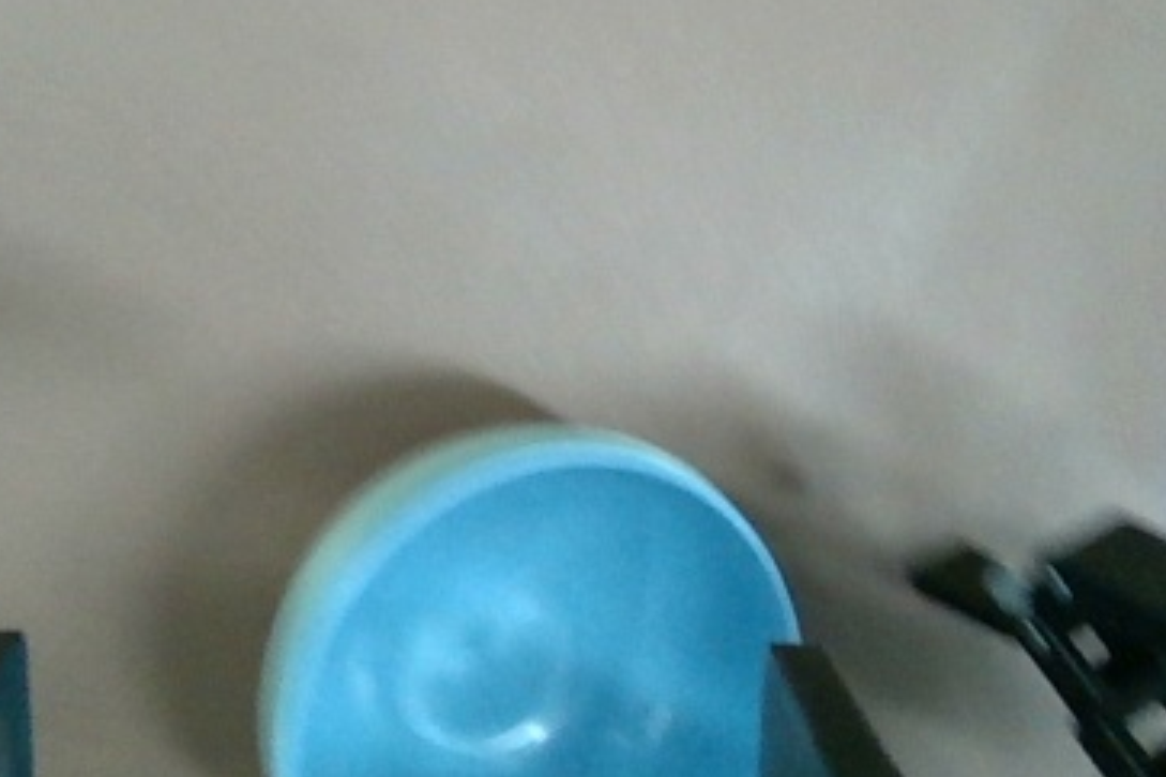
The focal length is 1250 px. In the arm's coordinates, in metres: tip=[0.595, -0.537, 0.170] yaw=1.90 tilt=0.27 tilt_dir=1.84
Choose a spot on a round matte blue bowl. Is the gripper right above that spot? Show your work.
Round matte blue bowl: pixel (518, 643)
Going straight down, the gripper lands at: (261, 411)
Offset right in the image: about 0.063 m
Offset up in the image: about -0.064 m
Image right, in the arm's axes = (cos(yaw), sin(yaw)) = (cos(1.90), sin(1.90)) = (-0.323, 0.946)
Image up, in the arm's axes = (-sin(yaw), cos(yaw)) = (-0.946, -0.323)
Move = offset right * image right + offset up * image up = 0.063 * (-0.323, 0.946) + (-0.064) * (-0.946, -0.323) = (0.040, 0.080) m
New position = tip + move = (0.595, -0.537) + (0.040, 0.080) = (0.635, -0.457) m
Length of the move = sqrt(0.040^2 + 0.080^2) = 0.089 m
Lined up (within 0.02 m)? 0.089 >= 0.02, so no
